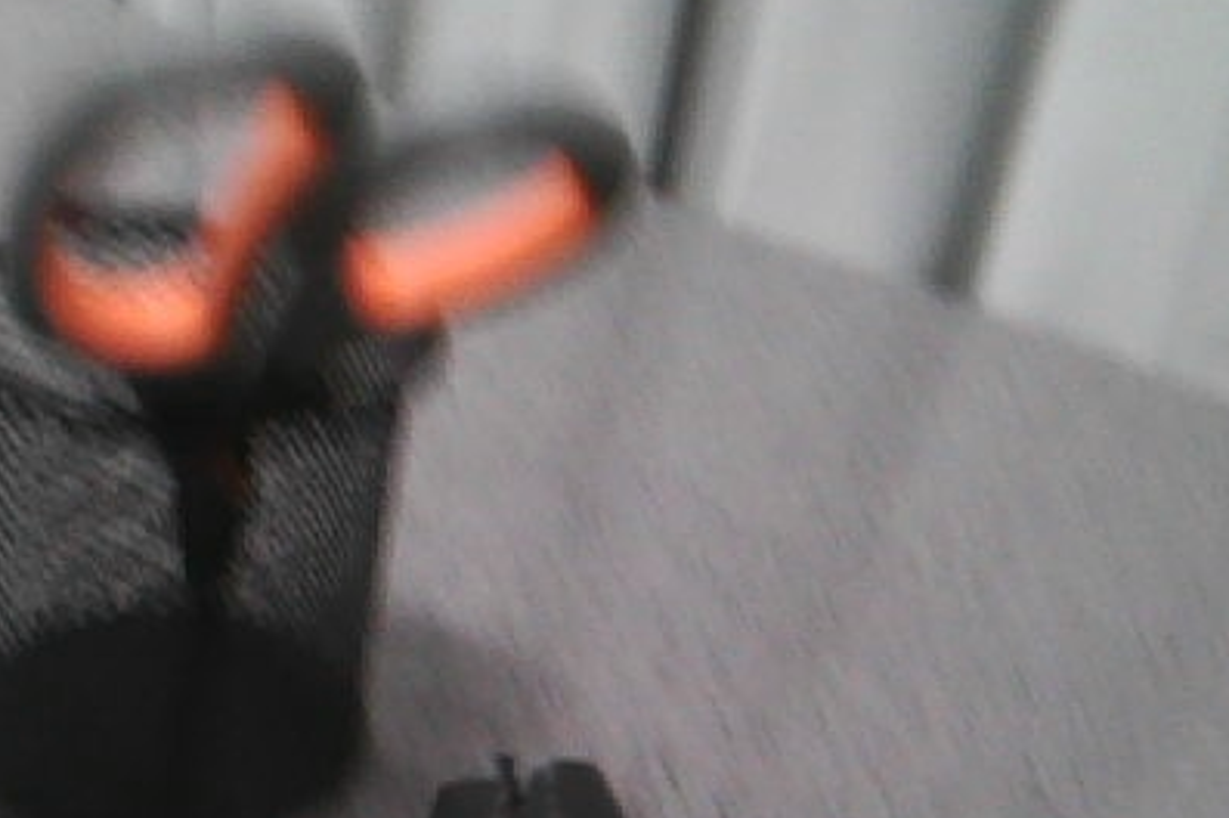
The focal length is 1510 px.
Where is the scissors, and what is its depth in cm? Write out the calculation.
Pixel: (137, 283)
Edges: (15, 301), (582, 112)
Apparent size = √((582 − 15)² + (301 − 112)²) = 598 px
True size ≈ 7.5 cm
Distance from the camera = focal length × true size ÷ apparent size = 1510 × 7.5 ÷ 598 = 18.9 cm
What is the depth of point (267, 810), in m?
0.28
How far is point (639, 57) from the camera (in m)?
0.66
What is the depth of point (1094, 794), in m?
0.33
